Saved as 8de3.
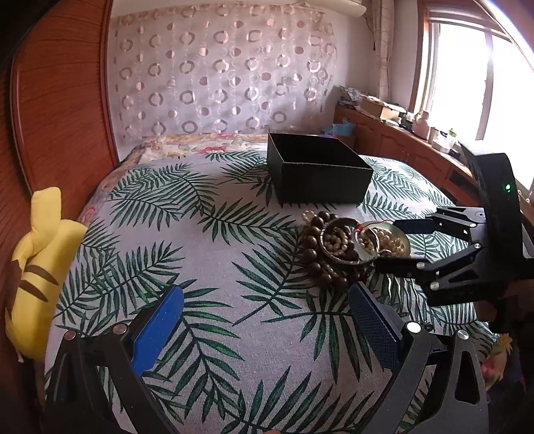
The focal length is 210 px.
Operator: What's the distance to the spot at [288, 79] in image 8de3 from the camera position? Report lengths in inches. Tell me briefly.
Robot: Maybe 66.2 in.
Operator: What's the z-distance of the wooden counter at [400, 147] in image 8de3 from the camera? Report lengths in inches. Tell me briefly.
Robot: The camera is 49.9 in from the wooden counter at [400, 147] in image 8de3.
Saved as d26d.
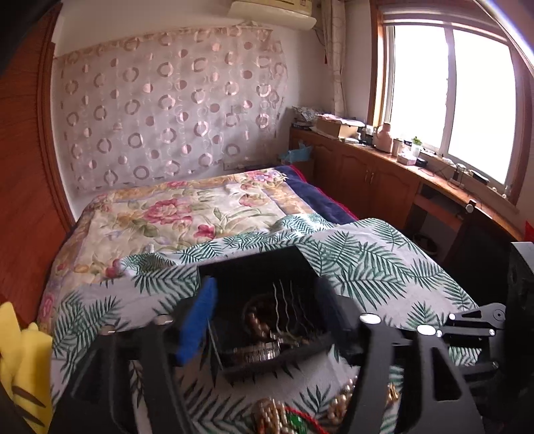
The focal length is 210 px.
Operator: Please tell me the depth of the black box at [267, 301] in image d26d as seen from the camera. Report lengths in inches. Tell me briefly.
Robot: Around 9.4 in.
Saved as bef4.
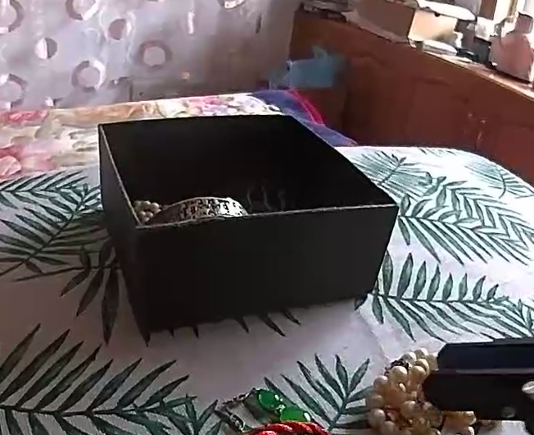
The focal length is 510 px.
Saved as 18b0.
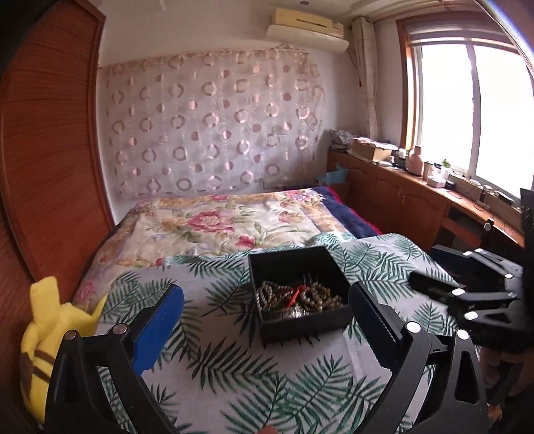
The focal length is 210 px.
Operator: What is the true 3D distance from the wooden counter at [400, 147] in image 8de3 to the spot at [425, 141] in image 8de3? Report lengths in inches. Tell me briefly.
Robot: My estimate is 9.1 in.
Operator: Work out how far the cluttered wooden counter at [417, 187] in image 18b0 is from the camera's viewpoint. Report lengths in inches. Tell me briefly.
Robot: Depth: 44.5 in.
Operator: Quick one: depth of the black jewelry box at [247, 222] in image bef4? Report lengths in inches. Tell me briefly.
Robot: Maybe 8.2 in.
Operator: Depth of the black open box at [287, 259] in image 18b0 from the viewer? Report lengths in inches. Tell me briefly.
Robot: About 12.6 in from the camera.
